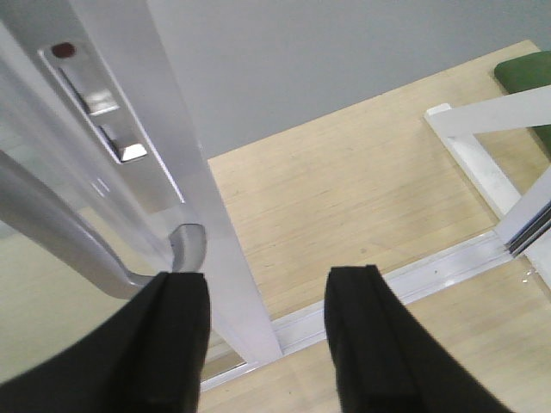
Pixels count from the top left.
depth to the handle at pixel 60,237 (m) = 0.21
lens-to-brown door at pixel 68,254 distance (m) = not found
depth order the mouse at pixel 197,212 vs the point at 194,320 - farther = no mouse in view
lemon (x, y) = can't see any lemon
